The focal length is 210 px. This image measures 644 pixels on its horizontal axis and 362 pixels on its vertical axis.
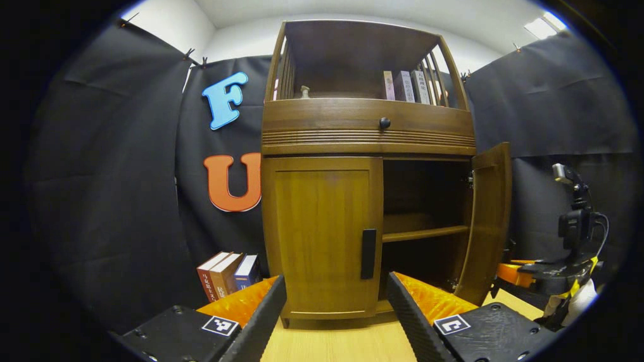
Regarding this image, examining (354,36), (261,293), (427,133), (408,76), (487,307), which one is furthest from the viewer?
(408,76)

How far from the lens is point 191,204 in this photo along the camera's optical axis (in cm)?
86.3

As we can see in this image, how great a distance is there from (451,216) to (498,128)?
0.818m

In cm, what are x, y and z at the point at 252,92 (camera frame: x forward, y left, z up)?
(89.2, 35.6, 50.7)

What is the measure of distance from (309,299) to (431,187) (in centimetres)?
61.3

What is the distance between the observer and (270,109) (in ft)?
1.449

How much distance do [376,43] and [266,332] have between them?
0.865 m

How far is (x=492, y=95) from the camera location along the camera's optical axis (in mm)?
792

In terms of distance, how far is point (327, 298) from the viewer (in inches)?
17.35

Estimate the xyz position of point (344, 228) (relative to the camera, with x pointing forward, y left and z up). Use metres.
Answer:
(0.435, -0.050, -0.120)

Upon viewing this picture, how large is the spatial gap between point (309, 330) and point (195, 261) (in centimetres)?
74.9

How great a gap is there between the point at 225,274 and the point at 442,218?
0.694 metres

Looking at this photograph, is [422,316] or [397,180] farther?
[397,180]

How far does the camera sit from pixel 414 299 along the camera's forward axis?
3.79 inches

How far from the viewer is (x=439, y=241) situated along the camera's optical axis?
615 millimetres

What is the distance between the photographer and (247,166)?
0.894 m

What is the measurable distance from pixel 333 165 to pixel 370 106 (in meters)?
0.188

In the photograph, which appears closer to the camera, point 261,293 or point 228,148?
point 261,293

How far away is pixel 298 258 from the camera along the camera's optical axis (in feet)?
1.438

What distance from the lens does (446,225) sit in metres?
0.493

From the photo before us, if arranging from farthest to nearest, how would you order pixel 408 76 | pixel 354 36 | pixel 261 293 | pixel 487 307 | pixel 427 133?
pixel 408 76
pixel 354 36
pixel 427 133
pixel 261 293
pixel 487 307

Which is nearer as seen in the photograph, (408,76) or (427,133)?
(427,133)

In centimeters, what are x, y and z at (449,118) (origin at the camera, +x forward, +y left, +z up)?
(43.6, -33.1, 19.5)
